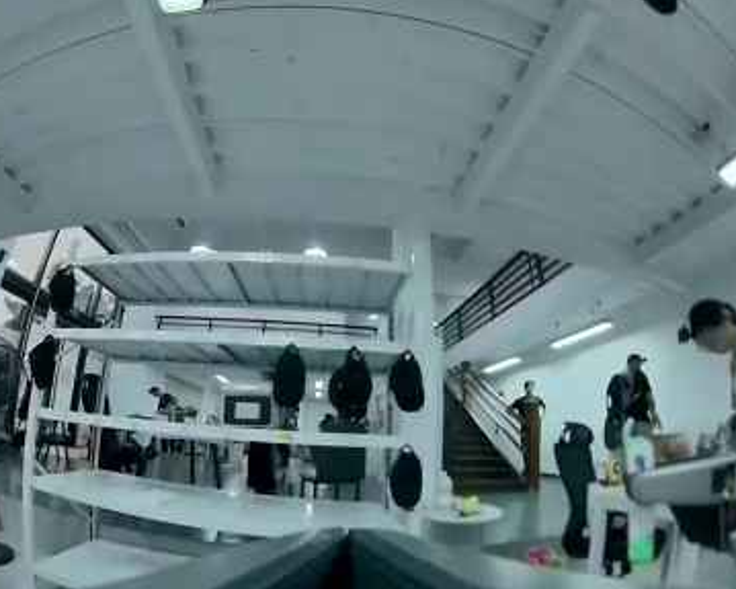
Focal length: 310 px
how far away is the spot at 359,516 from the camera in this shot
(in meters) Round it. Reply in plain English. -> The camera sees the spot at 359,516 at a depth of 1.25 meters.
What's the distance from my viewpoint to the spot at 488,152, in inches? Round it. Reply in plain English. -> The estimated depth of the spot at 488,152 from the camera is 80 inches.
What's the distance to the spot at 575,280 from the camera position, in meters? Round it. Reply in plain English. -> In camera coordinates, the spot at 575,280 has a depth of 3.78 meters.
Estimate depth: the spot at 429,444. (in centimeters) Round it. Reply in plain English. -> The spot at 429,444 appears at a camera distance of 155 centimeters.
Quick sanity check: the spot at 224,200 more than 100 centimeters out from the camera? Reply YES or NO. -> YES
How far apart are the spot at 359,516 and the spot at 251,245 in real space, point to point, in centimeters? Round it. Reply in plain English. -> The spot at 359,516 and the spot at 251,245 sit about 600 centimeters from each other.
